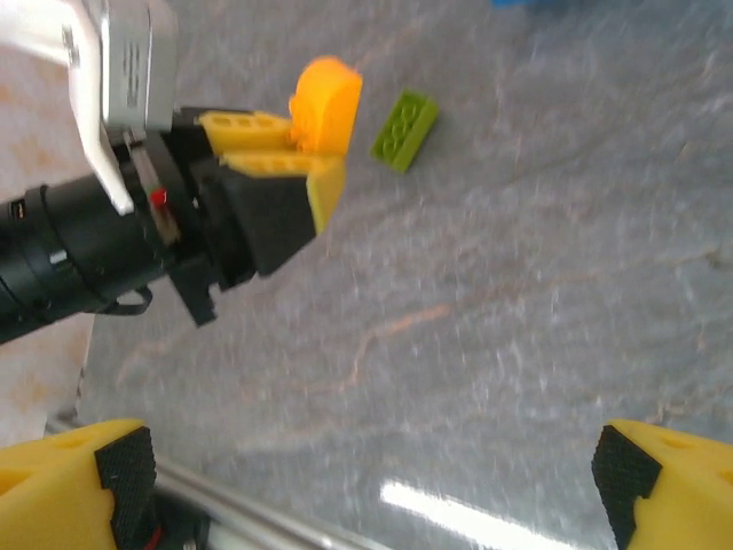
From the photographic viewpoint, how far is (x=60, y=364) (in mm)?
712

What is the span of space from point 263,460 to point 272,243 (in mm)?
303

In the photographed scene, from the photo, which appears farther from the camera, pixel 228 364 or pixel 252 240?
pixel 228 364

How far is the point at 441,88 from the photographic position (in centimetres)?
39.1

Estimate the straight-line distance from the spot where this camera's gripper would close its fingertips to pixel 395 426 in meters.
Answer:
0.285

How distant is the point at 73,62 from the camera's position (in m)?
0.148

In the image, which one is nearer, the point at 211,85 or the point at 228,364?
the point at 228,364

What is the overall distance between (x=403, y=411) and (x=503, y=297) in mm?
122

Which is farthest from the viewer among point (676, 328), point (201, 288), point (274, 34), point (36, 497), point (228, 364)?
point (274, 34)

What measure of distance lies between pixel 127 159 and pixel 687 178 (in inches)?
12.40

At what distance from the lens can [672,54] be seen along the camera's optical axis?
29.5 centimetres

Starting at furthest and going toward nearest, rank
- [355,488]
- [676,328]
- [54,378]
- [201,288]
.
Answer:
[54,378] > [355,488] > [676,328] > [201,288]

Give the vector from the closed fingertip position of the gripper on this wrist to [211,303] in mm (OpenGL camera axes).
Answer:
(-73, 21, -110)

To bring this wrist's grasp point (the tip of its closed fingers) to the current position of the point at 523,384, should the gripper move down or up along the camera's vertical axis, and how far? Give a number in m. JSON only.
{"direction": "down", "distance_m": 0.044}

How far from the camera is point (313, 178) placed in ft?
0.681

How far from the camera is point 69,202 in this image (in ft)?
0.609

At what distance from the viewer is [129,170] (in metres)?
0.184

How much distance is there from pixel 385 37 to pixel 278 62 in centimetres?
15.1

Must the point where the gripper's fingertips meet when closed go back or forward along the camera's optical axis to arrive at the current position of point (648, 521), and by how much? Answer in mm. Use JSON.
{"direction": "back", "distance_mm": 17}

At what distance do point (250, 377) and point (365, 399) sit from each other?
0.480 ft

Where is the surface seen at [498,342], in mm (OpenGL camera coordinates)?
(94, -52, -328)

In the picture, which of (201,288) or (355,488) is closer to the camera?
(201,288)

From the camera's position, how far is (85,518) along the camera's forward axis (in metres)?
0.073

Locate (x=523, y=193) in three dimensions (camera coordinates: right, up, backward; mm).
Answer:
(115, 59, -335)

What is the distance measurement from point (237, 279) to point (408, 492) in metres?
0.232

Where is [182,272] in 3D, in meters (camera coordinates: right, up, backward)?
(-0.078, 0.000, -0.184)

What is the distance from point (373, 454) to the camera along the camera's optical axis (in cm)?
36.9
